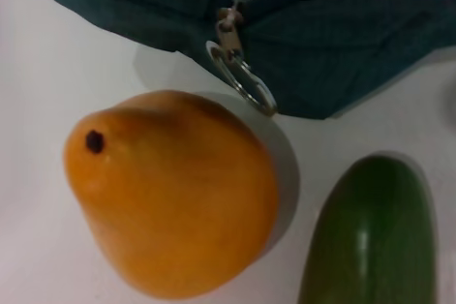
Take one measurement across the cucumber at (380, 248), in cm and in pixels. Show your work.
Real size: about 4.4 cm
Endpoints: (310, 248), (435, 248)
Size in pixels = 435 - 310 = 125 px
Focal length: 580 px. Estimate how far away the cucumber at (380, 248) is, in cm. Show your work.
Distance from the camera = focal length * real size / size in pixels = 580 * 4.4 / 125 = 20.4 cm
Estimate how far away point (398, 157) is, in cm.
25.1
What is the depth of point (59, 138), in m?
0.273
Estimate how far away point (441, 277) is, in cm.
23.8
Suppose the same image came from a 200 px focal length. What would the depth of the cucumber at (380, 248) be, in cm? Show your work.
Distance from the camera = focal length * real size / size in pixels = 200 * 4.4 / 125 = 7.0 cm
